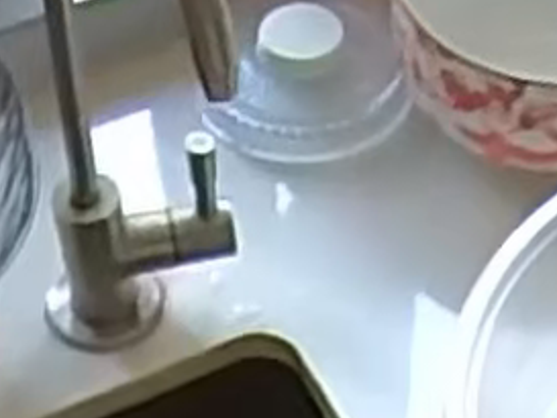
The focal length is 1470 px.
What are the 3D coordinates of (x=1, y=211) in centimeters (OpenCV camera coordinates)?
(-9.1, 0.1, 48.3)

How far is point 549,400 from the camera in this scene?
0.500 m

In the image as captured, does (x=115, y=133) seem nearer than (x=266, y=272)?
No

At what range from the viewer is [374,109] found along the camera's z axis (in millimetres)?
592

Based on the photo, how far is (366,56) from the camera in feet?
2.006

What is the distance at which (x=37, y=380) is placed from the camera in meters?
0.524

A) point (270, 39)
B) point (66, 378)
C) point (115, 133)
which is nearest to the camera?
point (66, 378)

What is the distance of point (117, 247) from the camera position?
1.671 ft

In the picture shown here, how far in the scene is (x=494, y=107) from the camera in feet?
1.739

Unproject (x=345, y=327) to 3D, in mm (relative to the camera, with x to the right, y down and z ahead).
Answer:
(25, 44, 551)

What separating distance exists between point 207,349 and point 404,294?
0.271 feet

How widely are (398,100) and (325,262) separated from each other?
71 mm

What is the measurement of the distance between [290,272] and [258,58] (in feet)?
0.299

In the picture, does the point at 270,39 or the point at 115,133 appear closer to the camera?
the point at 270,39

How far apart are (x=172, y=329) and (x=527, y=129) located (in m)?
0.147

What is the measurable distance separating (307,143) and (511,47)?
9.2cm

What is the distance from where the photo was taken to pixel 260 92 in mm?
595

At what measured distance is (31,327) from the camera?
0.535m

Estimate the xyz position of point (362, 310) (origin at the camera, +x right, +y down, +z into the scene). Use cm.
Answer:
(3.2, 3.9, 55.6)

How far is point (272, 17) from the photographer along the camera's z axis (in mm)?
609

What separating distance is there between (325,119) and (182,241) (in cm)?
11.1

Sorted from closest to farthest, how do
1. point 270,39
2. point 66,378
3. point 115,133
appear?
point 66,378
point 270,39
point 115,133
